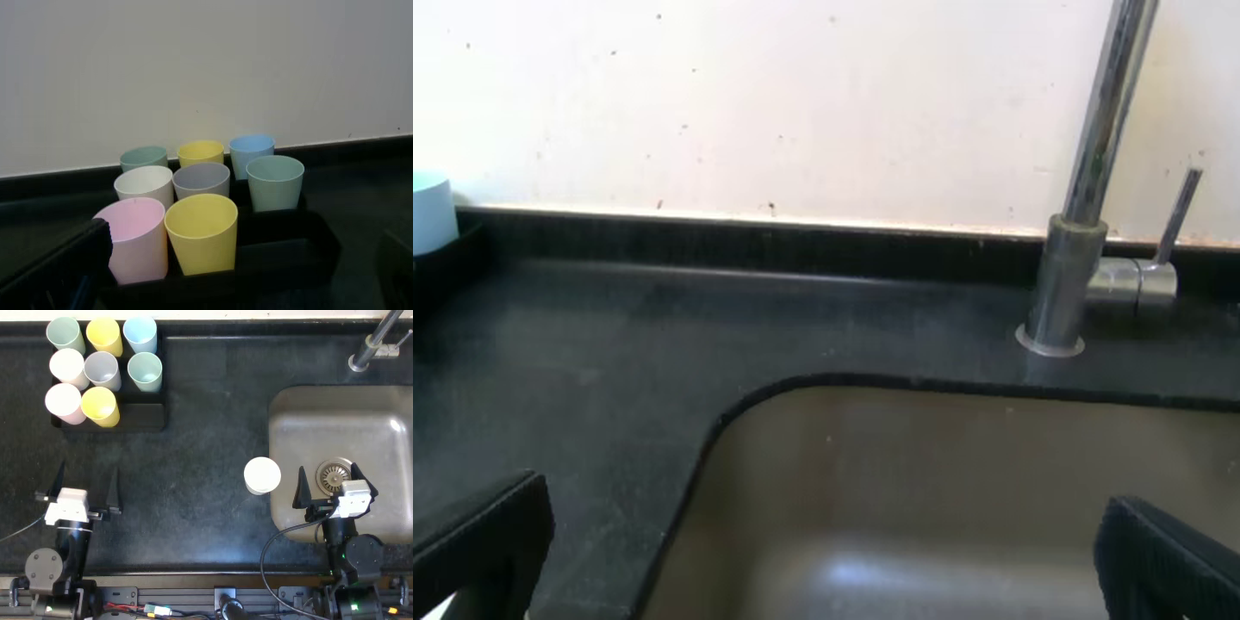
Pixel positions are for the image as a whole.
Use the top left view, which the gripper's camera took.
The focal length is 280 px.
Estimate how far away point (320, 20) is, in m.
0.454
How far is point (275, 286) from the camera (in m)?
0.291
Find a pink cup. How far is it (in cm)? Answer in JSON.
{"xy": [136, 239], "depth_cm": 26.2}
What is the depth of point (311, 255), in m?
0.340
